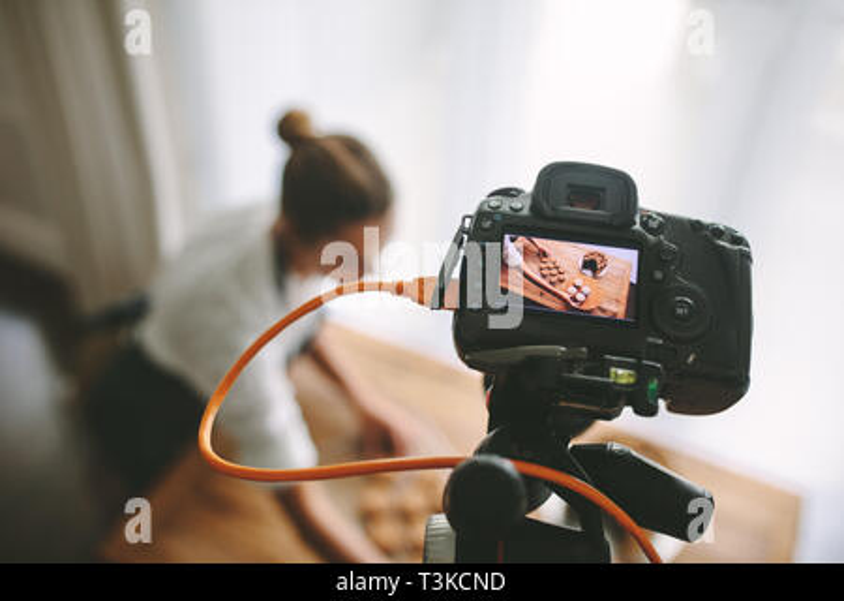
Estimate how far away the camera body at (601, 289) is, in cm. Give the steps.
Edge pixels: (461, 289), (751, 289)
Real size ~ 18.2 cm
Size in the image = 751 - 461 = 290 px
Focal length ~ 570 px
Depth = focal length * real size / size in the image = 570 * 18.2 / 290 = 35.8 cm
